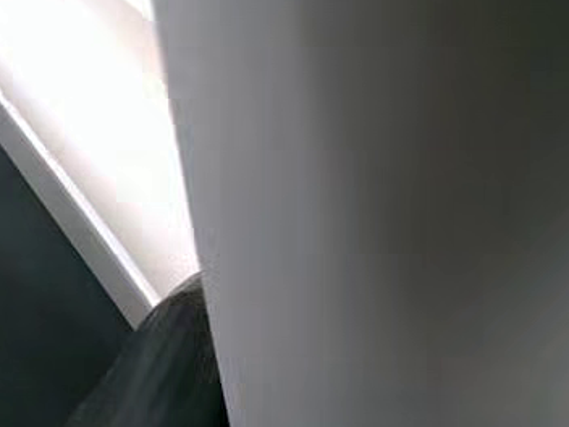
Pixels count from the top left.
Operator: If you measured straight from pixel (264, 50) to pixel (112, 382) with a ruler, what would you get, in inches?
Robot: 1.4
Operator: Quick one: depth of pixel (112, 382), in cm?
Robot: 6.4
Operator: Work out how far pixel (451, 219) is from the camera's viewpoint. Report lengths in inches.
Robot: 2.0
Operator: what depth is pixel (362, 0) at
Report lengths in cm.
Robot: 4.4
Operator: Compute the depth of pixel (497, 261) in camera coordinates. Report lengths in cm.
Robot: 5.2
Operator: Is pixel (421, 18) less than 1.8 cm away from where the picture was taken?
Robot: No.
